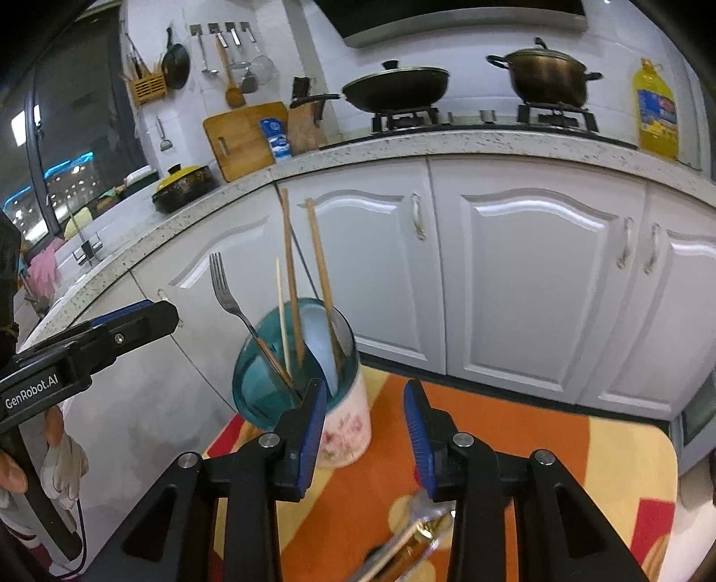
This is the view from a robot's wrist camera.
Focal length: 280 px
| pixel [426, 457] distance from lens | 3.1 inches |
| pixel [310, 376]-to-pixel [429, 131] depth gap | 6.0 inches |
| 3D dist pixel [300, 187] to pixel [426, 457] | 28.8 inches |
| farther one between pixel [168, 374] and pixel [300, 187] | Pixel [300, 187] |
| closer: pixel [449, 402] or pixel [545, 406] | Pixel [449, 402] |
